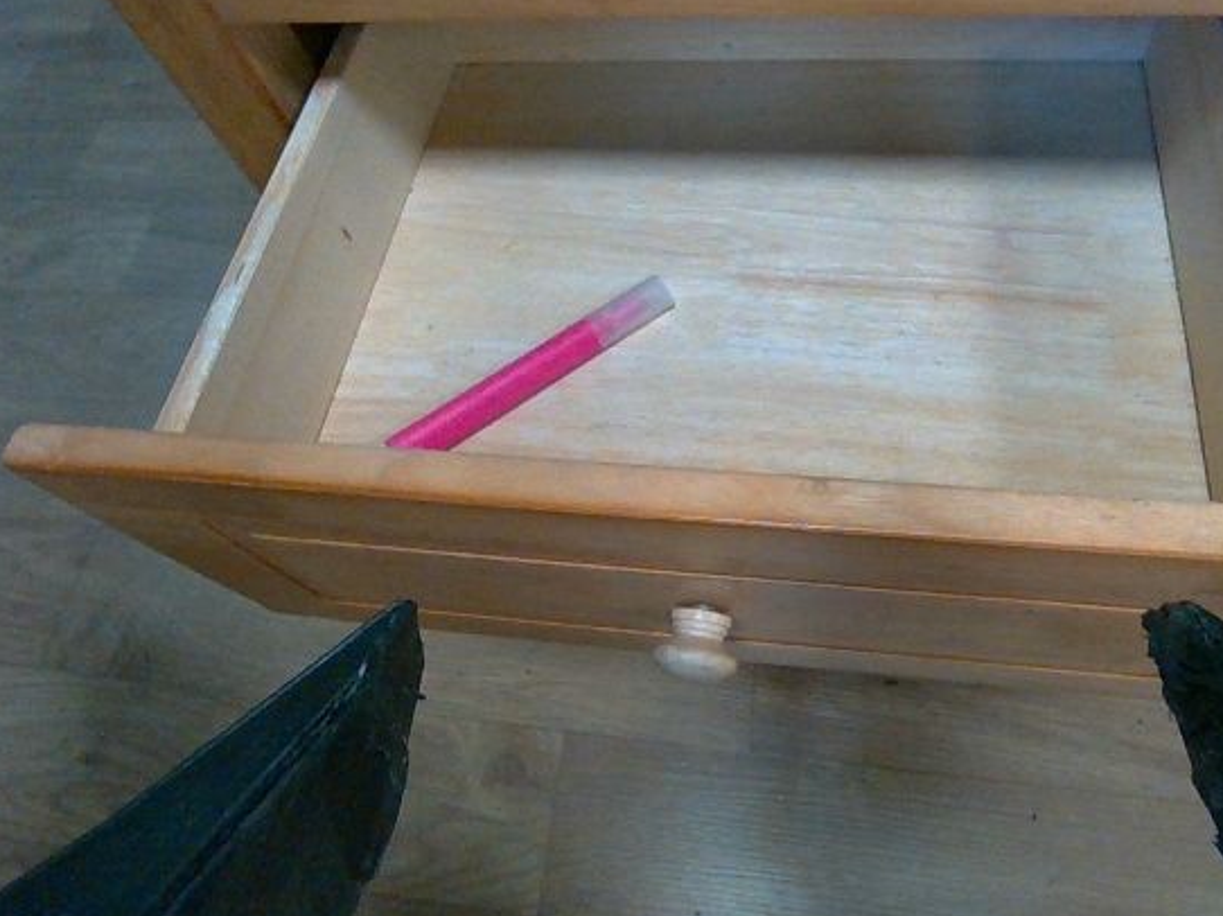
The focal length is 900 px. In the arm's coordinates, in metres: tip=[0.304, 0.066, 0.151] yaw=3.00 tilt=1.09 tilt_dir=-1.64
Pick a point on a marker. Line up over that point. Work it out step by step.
Marker: at (531, 373)
Spot straight below the gripper: (823, 914)
Error right in the image ≈ -0.096 m
Error up in the image ≈ 0.163 m
Image right, in the arm's axes = (cos(yaw), sin(yaw)) = (cos(3.00), sin(3.00)) = (-0.990, 0.141)
Image up, in the arm's axes = (-sin(yaw), cos(yaw)) = (-0.141, -0.990)
Move = error right * image right + error up * image up = -0.096 * (-0.990, 0.141) + 0.163 * (-0.141, -0.990) = (0.072, -0.175) m
Goal = tip + move = (0.304, 0.066) + (0.072, -0.175) = (0.376, -0.109) m
Distance to move = sqrt(0.072^2 + (-0.175)^2) = 0.189 m
Lined up before the move (within 0.02 m)? 0.189 >= 0.02, so no
